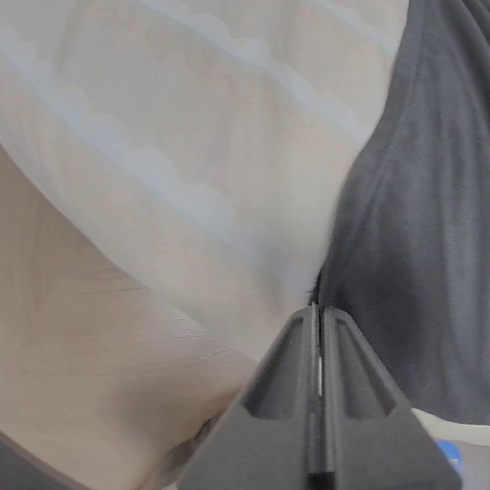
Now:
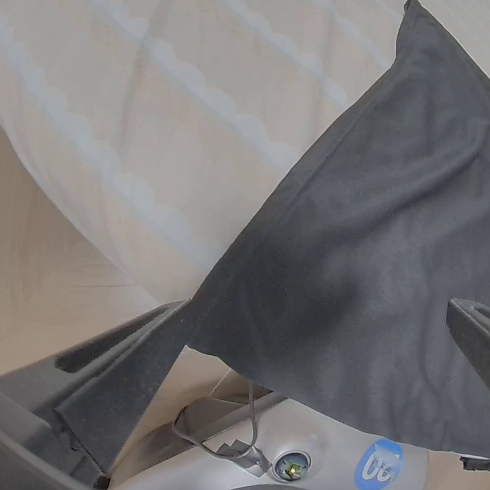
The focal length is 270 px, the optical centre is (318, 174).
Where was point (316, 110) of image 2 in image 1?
[290, 8]
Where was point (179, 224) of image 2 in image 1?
[110, 132]
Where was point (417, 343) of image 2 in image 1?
[472, 297]
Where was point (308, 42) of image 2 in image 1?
out of view
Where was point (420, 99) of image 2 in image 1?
[420, 4]
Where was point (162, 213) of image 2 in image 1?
[91, 122]
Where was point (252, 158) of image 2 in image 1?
[207, 54]
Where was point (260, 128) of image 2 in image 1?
[219, 25]
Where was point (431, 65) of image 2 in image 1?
out of view
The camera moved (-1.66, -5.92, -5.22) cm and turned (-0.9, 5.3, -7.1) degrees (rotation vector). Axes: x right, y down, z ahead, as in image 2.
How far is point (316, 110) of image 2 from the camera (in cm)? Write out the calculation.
In image 1: (290, 8)
Lens distortion: too large to triangulate
Estimated depth ≈ 19.9 cm
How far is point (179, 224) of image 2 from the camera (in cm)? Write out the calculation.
In image 1: (110, 132)
Lens distortion: too large to triangulate
Estimated depth ≈ 14.1 cm
